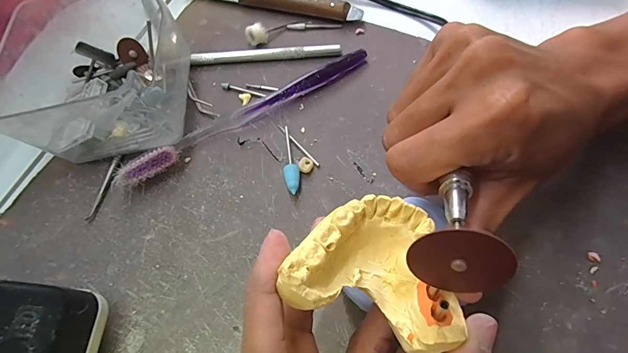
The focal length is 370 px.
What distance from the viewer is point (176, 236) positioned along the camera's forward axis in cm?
22.4

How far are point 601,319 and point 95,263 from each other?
28.6 cm

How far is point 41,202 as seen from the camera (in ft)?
0.772

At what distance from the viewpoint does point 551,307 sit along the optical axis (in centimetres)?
19.9

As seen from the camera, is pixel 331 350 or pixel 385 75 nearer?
pixel 331 350

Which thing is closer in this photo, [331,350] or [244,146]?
[331,350]

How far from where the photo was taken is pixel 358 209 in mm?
148

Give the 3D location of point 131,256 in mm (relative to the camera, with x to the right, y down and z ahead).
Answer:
(-109, 48, 219)

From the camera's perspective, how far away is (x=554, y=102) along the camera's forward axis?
0.143 meters

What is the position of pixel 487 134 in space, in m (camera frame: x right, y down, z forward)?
(0.065, -0.016, 0.137)

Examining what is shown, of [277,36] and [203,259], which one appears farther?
[277,36]

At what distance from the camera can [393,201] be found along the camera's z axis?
15.2cm

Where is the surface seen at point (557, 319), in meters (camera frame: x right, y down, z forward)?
(0.131, 0.077, 0.197)

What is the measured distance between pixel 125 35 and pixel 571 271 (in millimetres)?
320

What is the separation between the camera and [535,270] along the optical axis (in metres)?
0.208

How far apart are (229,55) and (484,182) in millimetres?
204

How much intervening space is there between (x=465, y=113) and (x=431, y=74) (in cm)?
3.6

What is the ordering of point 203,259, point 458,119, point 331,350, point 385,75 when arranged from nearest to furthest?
point 458,119
point 331,350
point 203,259
point 385,75

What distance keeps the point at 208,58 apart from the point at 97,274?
0.545ft

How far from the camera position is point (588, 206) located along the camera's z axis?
223mm

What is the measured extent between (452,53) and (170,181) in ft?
0.603

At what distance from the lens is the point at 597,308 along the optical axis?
198 millimetres

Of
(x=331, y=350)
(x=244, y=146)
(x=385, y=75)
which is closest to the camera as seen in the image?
(x=331, y=350)
